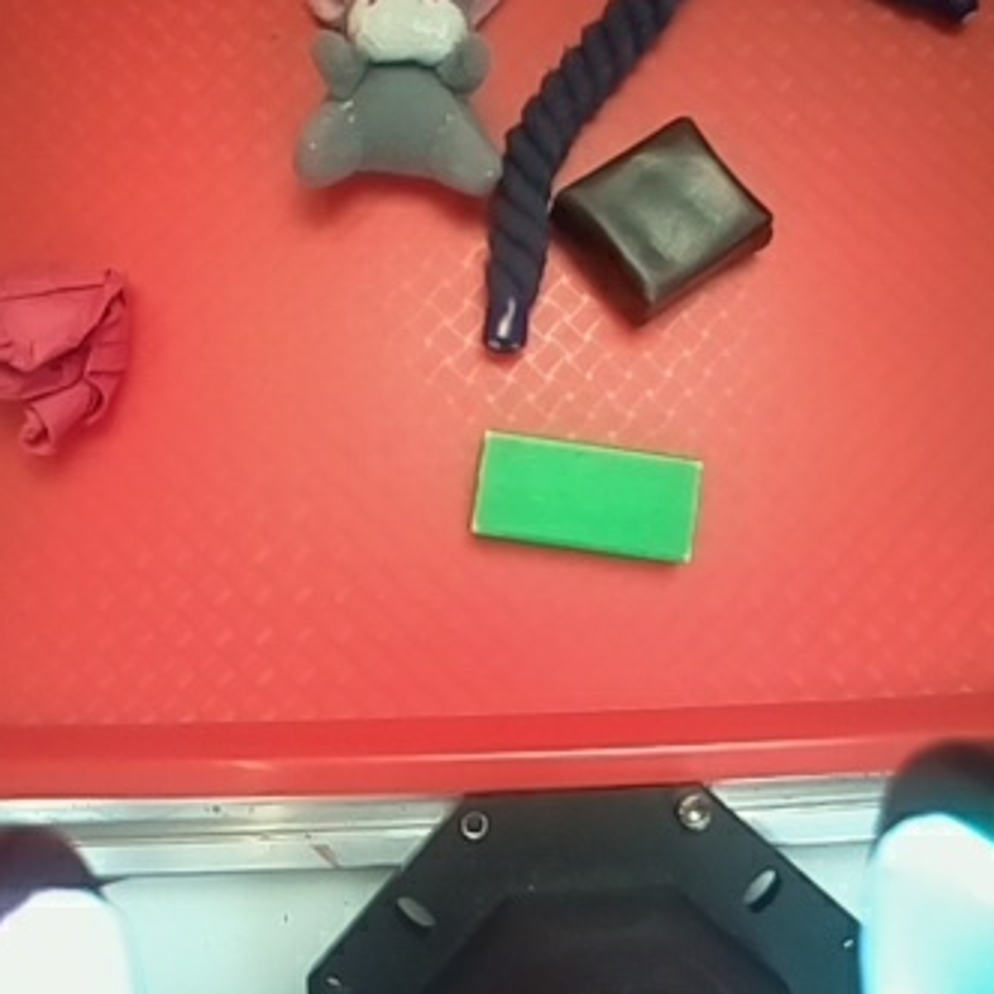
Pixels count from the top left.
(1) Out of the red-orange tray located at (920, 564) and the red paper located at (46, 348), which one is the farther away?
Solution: the red-orange tray
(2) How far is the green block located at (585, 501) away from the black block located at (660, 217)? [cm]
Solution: 9.1 centimetres
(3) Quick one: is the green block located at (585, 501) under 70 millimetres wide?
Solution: yes
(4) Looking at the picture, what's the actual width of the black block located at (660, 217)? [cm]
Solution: 4.7 centimetres
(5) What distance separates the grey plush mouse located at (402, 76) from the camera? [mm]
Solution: 298 millimetres
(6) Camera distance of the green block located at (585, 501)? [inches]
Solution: 12.0 inches
